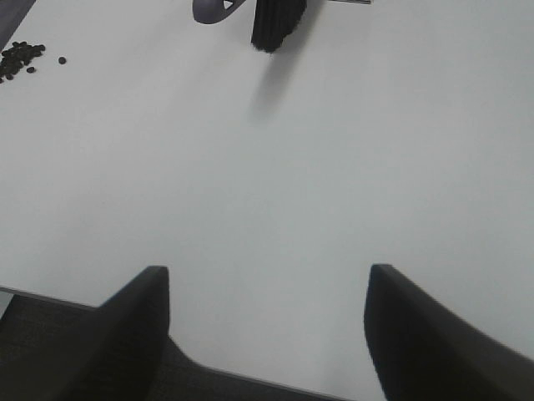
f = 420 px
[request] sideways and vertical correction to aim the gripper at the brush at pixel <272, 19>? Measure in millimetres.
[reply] right 15, up 79
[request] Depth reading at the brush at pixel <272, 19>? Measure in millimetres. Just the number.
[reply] 492
